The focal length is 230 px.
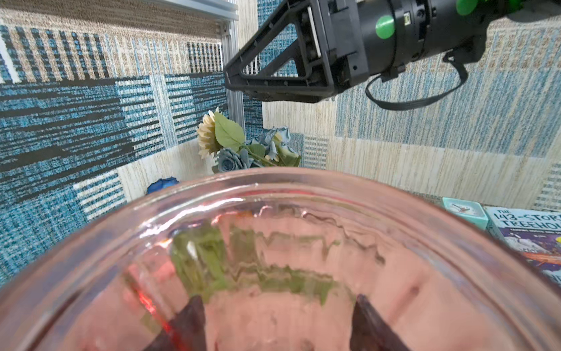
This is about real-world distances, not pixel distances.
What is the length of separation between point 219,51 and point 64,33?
1.116ft

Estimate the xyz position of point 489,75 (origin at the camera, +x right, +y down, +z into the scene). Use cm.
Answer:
(38.9, -17.4, 42.9)

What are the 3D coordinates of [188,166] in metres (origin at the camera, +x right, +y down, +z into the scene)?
(-0.233, -0.021, 0.567)

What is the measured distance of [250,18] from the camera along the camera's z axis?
1.887 ft

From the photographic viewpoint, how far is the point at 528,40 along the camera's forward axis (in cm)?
39.1

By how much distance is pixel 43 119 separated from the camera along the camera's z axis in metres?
0.315

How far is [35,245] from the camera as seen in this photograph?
323 millimetres

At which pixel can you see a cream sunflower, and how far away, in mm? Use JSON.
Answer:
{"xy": [207, 138], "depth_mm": 469}

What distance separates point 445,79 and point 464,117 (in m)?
0.082

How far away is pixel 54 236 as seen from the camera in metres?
0.342

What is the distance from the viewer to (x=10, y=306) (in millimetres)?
82

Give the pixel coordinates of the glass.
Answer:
(281,254)

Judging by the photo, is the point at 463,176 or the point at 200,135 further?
the point at 463,176

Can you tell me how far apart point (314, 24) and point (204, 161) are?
52.7 cm

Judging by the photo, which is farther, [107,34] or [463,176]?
[463,176]

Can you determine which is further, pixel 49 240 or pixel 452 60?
pixel 49 240

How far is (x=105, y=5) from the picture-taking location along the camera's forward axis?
0.358 m

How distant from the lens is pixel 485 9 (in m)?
0.170

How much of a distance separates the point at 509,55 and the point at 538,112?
0.112 metres
